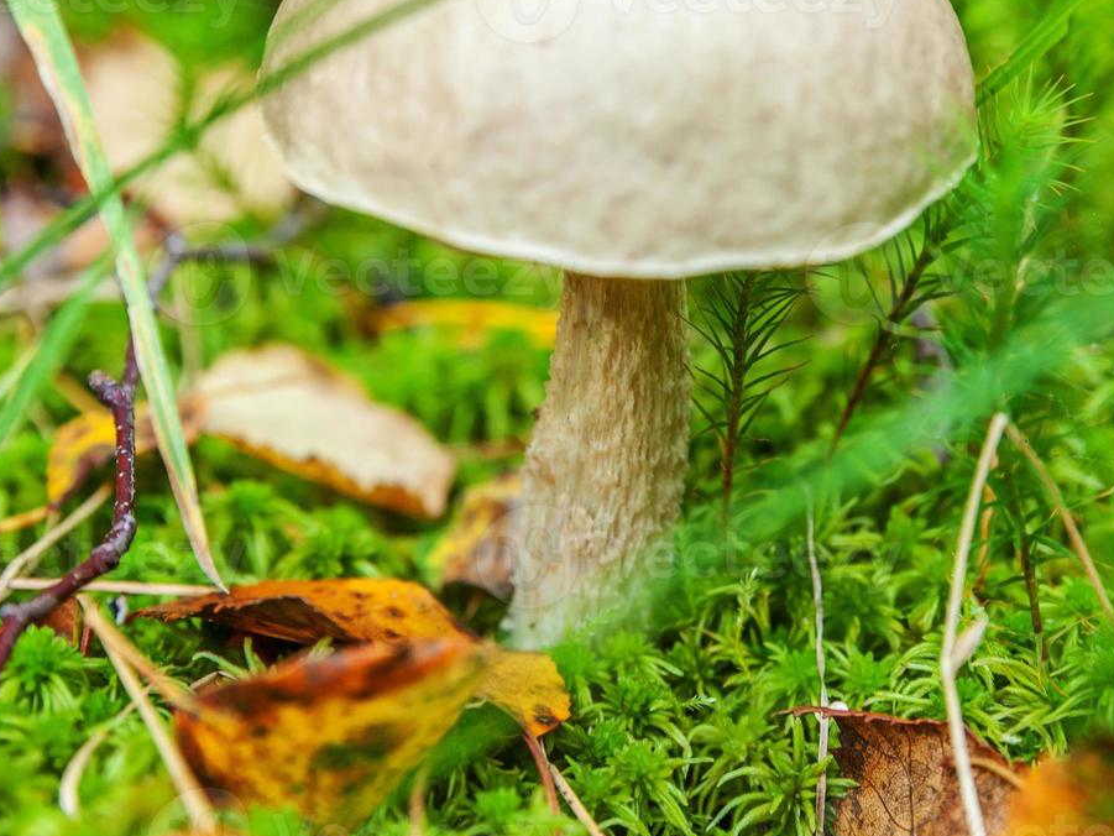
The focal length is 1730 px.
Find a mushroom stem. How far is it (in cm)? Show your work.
Position in the image: (601, 453)
Endpoints: (554, 641), (641, 282)
Size in the image = √((641 − 554)² + (641 − 282)²) = 369 px
Actual size ≈ 4.9 cm
Distance from the camera = focal length × actual size ÷ size in the image = 1730 × 4.9 ÷ 369 = 23.0 cm
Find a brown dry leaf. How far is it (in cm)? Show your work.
Position in the image: (380, 625)
Endpoints: (140, 614), (568, 690)
Size in the image = √((568 − 140)² + (690 − 614)²) = 435 px
Actual size ≈ 5.4 cm
Distance from the camera = focal length × actual size ÷ size in the image = 1730 × 5.4 ÷ 435 = 21.5 cm
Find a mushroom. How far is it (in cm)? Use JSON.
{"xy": [620, 113], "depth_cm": 17.4}
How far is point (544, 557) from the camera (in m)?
0.236
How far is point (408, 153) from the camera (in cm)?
17.9
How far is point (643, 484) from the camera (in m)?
0.233
